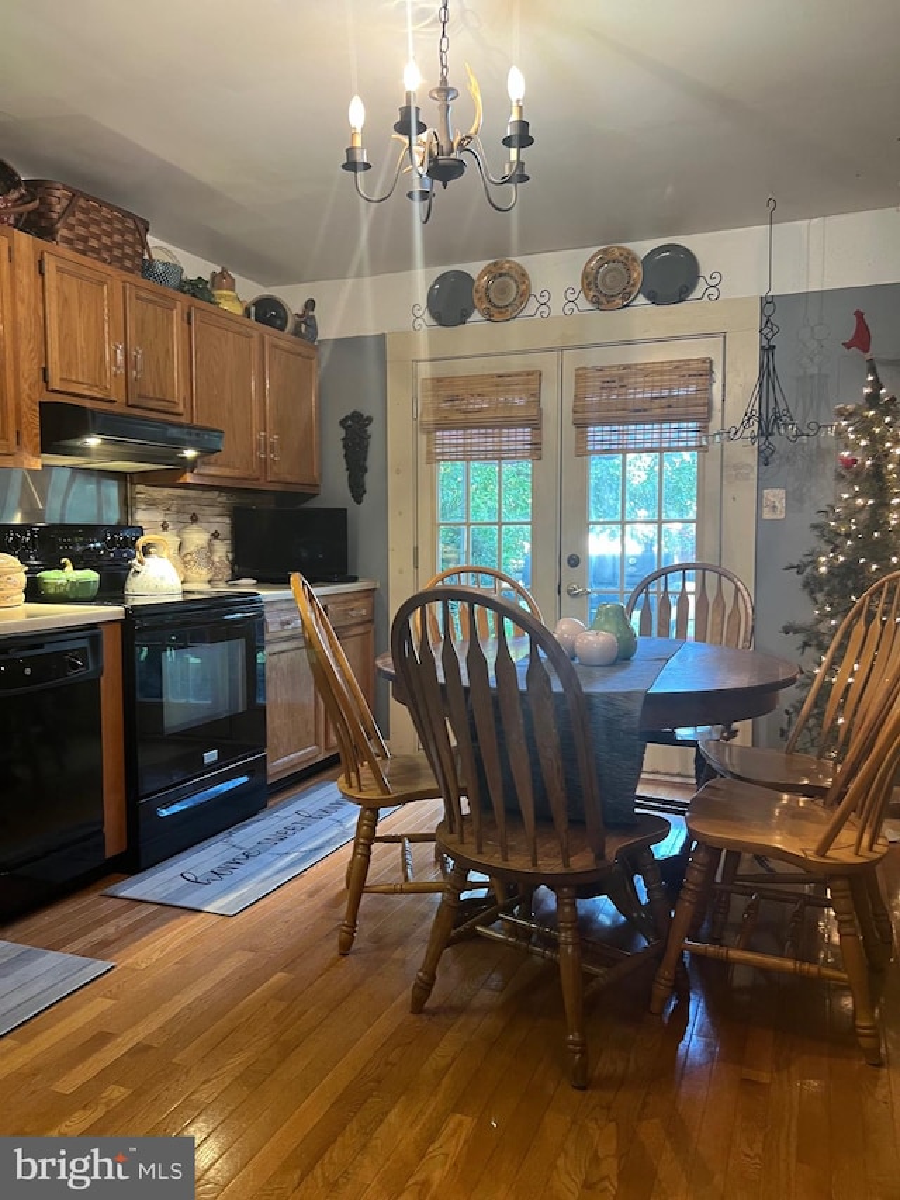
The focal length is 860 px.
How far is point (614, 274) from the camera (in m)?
4.105
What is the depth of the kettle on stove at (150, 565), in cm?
342.8
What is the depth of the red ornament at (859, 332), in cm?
364.5
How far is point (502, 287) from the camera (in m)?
4.336
